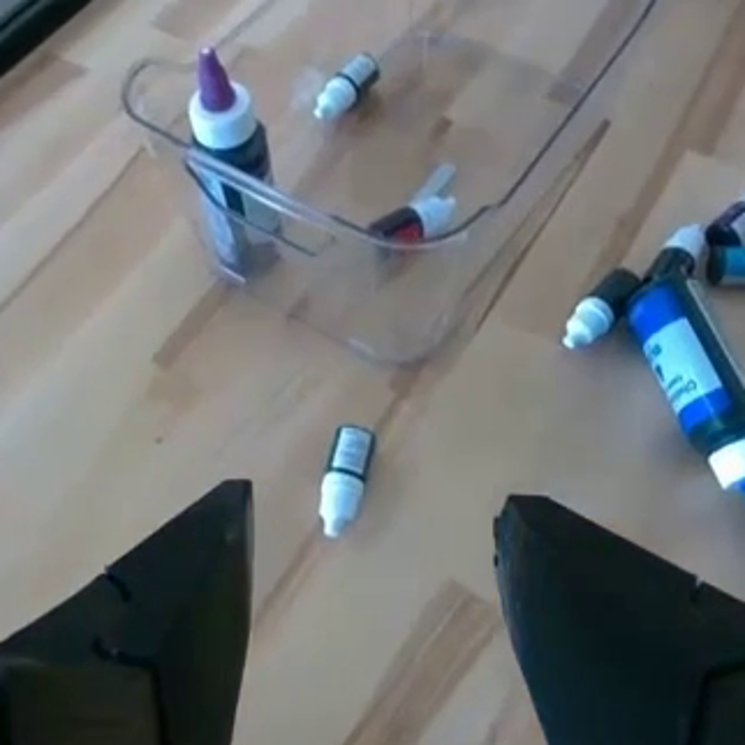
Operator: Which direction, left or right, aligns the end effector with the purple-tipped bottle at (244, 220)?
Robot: Left.
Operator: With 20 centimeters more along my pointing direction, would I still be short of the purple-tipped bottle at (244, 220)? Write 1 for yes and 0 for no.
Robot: 1
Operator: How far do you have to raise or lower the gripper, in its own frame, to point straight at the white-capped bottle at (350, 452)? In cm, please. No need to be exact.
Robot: 8 centimeters down.
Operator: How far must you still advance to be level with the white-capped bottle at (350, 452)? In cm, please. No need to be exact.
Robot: 20 centimeters.
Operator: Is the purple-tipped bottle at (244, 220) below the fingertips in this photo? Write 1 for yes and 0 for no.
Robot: 0.
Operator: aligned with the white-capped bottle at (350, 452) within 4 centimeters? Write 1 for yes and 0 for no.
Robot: 0
